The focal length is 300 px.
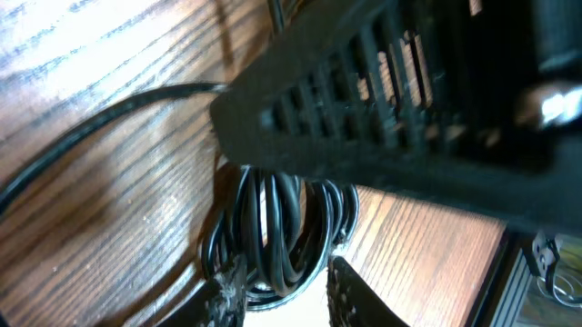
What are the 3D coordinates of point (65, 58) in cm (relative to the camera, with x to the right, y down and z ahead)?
(-7.6, -3.5, 9.8)

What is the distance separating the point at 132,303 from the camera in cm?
11.6

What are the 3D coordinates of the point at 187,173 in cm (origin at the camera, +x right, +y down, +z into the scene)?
(-4.4, 0.4, 12.5)

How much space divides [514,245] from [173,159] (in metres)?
0.363

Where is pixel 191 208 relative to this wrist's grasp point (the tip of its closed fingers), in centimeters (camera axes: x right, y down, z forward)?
(-4.2, -1.5, 3.1)

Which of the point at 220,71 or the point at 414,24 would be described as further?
the point at 220,71

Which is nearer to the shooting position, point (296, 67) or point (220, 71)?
point (296, 67)

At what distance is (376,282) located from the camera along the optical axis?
204 millimetres

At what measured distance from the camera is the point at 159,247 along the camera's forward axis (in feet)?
0.394

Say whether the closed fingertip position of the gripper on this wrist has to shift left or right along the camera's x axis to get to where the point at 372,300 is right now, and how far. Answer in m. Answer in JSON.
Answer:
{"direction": "right", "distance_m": 0.019}

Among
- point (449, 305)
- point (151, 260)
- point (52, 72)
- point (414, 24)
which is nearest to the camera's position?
point (414, 24)

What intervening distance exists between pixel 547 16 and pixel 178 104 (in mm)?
114

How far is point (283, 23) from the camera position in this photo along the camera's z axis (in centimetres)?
14.2

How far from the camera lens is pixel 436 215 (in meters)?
0.243

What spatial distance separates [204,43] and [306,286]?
0.128 m

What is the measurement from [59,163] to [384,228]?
183 millimetres

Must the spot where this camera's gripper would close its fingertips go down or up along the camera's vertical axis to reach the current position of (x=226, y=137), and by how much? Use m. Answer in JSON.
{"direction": "up", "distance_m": 0.040}

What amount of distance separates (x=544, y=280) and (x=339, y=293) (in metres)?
0.400

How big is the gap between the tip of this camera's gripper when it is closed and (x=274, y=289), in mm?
51

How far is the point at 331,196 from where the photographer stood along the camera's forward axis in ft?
0.511

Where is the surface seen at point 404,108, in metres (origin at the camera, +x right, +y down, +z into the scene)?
(0.022, -0.011, 0.057)

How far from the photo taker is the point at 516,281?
0.311 meters

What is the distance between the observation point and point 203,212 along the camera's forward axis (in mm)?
130

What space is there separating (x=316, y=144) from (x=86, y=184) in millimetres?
89

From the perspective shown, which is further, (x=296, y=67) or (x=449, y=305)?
(x=449, y=305)

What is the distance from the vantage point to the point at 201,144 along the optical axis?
0.416ft

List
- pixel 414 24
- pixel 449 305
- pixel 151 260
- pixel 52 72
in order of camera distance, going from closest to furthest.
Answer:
pixel 414 24
pixel 52 72
pixel 151 260
pixel 449 305
